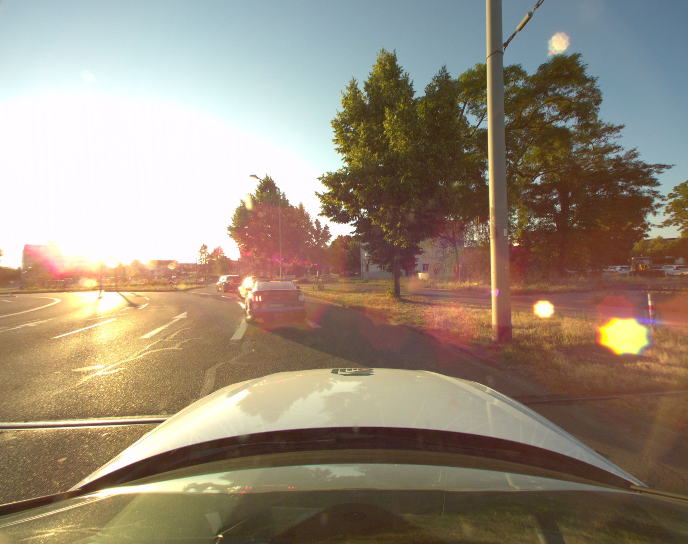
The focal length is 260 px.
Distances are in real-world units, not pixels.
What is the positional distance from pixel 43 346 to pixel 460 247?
1128 inches

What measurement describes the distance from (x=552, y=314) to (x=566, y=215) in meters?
17.1

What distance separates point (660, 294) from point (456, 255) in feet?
62.9

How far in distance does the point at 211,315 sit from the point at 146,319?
1858 mm

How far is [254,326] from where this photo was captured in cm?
722

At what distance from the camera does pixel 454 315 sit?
749cm

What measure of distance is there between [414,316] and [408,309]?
1.33 metres

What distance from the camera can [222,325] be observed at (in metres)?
7.29

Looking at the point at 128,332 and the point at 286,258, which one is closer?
the point at 128,332

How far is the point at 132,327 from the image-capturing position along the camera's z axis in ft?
23.0

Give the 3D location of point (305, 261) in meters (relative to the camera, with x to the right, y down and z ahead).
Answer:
(-6.61, -1.30, 39.30)

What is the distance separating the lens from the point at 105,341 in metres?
5.66

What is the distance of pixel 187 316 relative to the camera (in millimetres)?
8905

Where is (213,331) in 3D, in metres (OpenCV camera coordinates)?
(-3.42, 1.52, 6.49)

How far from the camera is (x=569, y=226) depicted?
1975 centimetres

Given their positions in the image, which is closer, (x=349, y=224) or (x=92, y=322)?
(x=92, y=322)

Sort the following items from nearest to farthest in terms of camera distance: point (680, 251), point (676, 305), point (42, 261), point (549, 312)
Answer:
point (549, 312)
point (676, 305)
point (680, 251)
point (42, 261)

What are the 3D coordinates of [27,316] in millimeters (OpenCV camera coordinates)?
(-11582, 1642, 9273)

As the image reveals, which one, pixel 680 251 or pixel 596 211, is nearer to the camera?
pixel 596 211

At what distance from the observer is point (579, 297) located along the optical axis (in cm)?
1204

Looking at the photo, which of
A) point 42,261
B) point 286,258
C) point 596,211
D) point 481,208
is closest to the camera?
point 481,208

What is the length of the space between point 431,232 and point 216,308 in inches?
379

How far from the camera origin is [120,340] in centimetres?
571
